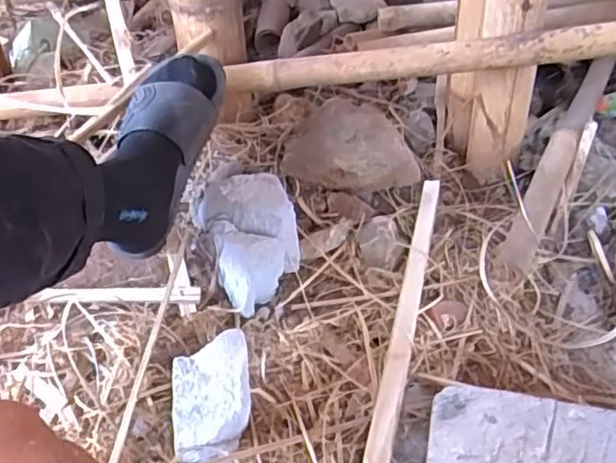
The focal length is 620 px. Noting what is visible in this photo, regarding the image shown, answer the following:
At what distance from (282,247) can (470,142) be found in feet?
1.294

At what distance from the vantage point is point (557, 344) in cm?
74.3

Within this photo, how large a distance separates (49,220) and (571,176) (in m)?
0.728

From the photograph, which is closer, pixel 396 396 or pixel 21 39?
pixel 396 396

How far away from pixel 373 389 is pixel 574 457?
0.210 meters

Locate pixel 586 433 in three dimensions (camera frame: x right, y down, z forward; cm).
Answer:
(24.1, 17.5, 54.9)

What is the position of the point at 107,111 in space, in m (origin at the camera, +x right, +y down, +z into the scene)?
(-0.271, -0.162, 0.838)

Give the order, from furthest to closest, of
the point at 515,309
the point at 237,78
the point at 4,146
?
1. the point at 237,78
2. the point at 515,309
3. the point at 4,146

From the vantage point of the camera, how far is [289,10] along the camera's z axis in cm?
150.0

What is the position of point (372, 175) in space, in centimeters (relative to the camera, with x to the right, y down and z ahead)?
(9.1, -7.9, 88.8)

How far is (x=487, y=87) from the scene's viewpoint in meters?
0.918

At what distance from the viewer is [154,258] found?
2.773 feet

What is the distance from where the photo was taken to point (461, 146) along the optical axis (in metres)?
1.047

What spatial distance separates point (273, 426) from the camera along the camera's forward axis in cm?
63.3

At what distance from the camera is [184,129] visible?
2.535 feet

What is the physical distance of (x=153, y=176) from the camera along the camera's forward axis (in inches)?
28.27

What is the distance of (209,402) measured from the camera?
0.602m

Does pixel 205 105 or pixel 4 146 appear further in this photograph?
pixel 205 105

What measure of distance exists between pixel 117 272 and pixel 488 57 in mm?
567

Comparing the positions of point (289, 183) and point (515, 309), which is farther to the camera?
point (289, 183)

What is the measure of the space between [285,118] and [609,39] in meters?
0.491

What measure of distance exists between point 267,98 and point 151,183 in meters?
0.497

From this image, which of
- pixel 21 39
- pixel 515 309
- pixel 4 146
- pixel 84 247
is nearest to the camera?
pixel 4 146
